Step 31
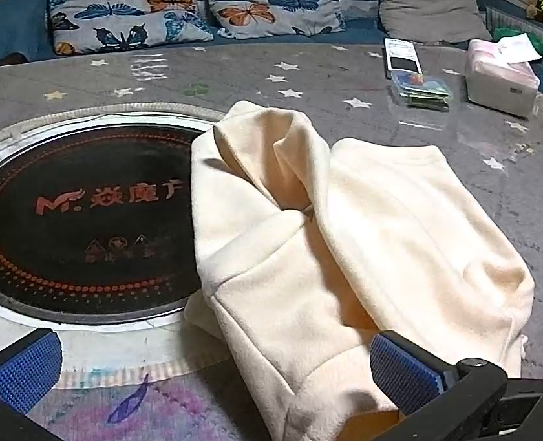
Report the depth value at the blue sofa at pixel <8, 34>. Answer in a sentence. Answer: The blue sofa at pixel <8, 34> sits 120.2 centimetres from the camera.
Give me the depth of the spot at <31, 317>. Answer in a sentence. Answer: In camera coordinates, the spot at <31, 317> has a depth of 23.4 centimetres.
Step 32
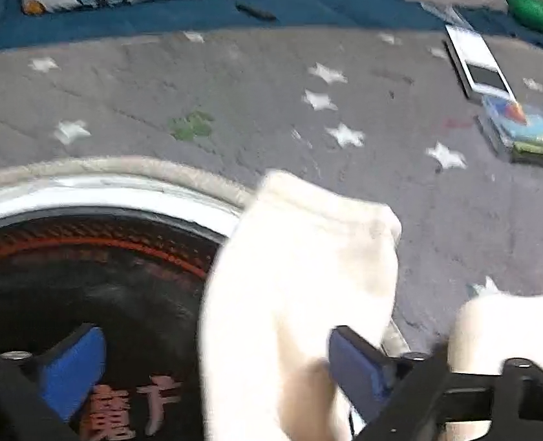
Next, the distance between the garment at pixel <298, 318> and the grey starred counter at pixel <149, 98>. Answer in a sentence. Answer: The distance from the garment at pixel <298, 318> to the grey starred counter at pixel <149, 98> is 20.8 centimetres.
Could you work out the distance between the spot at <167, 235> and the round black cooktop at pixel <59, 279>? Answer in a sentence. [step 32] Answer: Measured point to point, the spot at <167, 235> and the round black cooktop at pixel <59, 279> are 5.7 centimetres apart.
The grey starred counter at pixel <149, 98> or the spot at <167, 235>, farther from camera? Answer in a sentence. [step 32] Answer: Ranking the grey starred counter at pixel <149, 98> and the spot at <167, 235> by depth, the farther comes out as the grey starred counter at pixel <149, 98>.
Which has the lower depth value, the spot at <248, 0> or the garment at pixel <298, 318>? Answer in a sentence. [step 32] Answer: Out of the spot at <248, 0> and the garment at pixel <298, 318>, closest to the camera is the garment at pixel <298, 318>.
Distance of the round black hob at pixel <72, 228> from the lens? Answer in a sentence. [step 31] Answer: The depth of the round black hob at pixel <72, 228> is 29.8 centimetres.
